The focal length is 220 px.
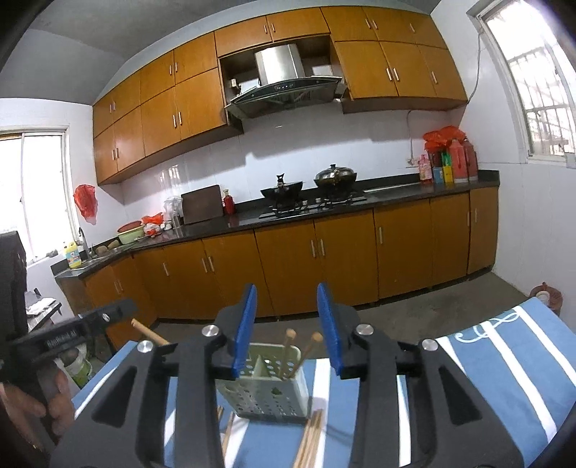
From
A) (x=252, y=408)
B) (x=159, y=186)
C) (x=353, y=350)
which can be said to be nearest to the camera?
(x=353, y=350)

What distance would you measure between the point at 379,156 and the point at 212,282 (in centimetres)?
168.7

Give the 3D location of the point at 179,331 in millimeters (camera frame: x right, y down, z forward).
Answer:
(-906, 812, 1569)

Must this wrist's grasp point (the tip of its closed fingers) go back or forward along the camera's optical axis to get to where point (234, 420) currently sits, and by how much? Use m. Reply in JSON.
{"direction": "forward", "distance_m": 0.148}

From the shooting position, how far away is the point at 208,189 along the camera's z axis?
1891mm

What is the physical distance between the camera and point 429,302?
130.6 centimetres

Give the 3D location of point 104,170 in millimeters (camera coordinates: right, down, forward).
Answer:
(-1858, -657, 1600)

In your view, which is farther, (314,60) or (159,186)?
(159,186)

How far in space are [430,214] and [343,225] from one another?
0.620m

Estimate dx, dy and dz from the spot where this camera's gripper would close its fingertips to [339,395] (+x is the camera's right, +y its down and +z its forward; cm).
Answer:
(9.1, 24.4, 17.4)

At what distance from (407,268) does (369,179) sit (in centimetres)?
82.4

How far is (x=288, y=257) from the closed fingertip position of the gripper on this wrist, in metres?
1.289

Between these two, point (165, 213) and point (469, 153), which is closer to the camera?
point (469, 153)

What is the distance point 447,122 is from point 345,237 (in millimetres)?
1640

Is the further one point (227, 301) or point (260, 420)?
point (227, 301)

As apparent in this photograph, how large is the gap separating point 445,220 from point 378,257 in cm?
56.3

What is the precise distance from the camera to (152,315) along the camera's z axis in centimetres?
163.3

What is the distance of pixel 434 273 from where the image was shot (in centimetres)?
134.6

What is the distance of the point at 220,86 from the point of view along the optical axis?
4.381 feet

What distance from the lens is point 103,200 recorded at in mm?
1757

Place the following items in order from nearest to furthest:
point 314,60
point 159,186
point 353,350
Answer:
point 353,350 < point 314,60 < point 159,186

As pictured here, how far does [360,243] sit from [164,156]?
1.807 m

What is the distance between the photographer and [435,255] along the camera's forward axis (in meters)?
1.308

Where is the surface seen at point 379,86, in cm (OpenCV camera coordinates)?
(67.1, -107.9, 123.7)

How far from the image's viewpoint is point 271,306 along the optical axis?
5.037 ft

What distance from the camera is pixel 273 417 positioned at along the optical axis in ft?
0.869

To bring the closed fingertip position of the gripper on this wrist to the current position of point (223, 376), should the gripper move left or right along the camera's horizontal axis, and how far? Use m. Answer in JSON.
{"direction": "left", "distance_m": 0.025}
